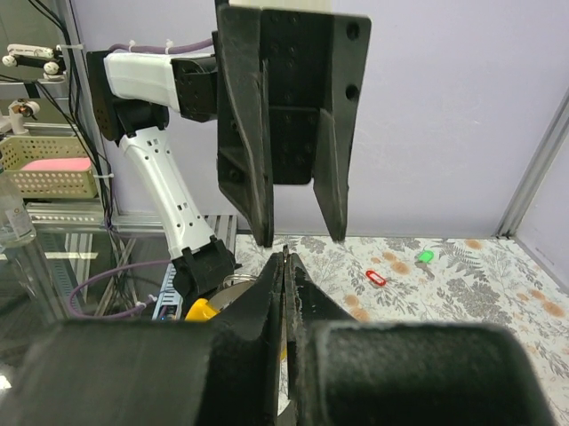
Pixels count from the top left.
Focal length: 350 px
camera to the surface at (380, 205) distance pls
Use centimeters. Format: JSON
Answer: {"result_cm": 88.1}
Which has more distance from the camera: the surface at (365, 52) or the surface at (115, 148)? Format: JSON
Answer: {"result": "surface at (115, 148)"}
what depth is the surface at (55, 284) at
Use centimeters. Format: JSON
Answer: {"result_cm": 64.4}
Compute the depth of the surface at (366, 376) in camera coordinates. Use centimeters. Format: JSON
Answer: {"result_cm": 3.1}
